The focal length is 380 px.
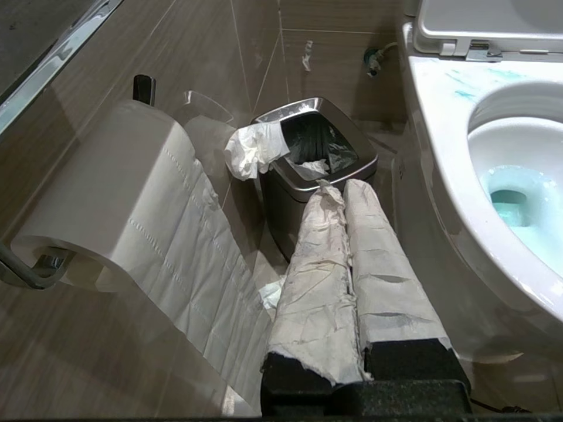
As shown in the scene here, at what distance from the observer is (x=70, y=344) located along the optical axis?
0.298 m

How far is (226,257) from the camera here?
0.338m

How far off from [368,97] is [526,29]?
58.3 centimetres

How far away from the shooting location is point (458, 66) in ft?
1.931

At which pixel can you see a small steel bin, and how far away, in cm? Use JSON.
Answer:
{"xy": [313, 159], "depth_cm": 84.7}

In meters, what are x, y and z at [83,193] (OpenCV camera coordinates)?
(-0.103, -0.009, 0.204)

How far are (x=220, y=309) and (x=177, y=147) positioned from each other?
0.150 meters

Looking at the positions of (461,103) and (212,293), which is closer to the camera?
(212,293)

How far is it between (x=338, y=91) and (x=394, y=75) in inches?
6.68

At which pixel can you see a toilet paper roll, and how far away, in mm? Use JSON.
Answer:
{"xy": [123, 193], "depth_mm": 213}

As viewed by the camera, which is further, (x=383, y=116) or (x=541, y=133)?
(x=383, y=116)

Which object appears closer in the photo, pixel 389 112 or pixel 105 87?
pixel 105 87

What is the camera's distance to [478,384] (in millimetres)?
692

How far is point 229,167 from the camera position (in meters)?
0.647

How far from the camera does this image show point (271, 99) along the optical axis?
0.946m

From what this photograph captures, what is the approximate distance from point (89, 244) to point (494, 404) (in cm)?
76.1

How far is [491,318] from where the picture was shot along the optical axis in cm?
45.5

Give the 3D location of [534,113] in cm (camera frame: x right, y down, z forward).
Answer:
(41.5, -16.1, 59.7)

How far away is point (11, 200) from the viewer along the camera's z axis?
242 mm
